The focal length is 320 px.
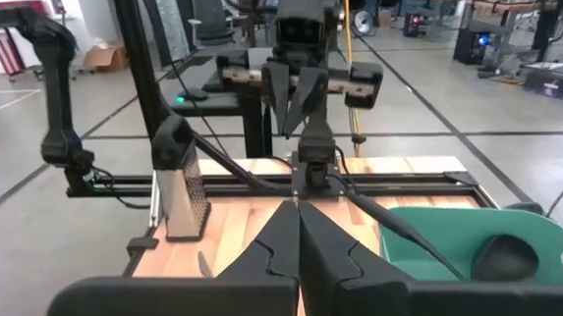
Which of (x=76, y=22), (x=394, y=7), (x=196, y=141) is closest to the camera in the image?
(x=196, y=141)

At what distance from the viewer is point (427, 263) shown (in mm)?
582

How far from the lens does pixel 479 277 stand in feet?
1.701

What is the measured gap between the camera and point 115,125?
333.3cm

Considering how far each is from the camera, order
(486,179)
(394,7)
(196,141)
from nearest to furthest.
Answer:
(196,141) → (486,179) → (394,7)

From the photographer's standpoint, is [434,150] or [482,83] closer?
[434,150]

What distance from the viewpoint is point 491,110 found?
3444mm

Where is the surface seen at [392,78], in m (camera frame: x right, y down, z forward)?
(1.576, -1.140, 4.584)

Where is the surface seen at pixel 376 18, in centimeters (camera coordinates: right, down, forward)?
(206.5, -304.5, 698.2)

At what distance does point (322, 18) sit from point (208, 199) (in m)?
0.568

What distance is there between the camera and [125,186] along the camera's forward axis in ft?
2.674

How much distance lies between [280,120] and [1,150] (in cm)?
372.6

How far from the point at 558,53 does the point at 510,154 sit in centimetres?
311.7

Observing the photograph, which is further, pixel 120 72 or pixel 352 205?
pixel 120 72

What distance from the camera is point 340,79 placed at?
353mm

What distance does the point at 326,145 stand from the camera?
27.88 inches

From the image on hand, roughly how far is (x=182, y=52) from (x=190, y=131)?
4.952 metres

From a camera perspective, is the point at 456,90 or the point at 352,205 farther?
the point at 456,90

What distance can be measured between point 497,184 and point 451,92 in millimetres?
2008

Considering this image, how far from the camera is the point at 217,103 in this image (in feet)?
3.905

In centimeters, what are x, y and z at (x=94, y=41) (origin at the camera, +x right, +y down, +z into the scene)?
(-322.2, -200.9, 533.8)

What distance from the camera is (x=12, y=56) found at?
497.7 centimetres

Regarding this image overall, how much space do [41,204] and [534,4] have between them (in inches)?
221.48
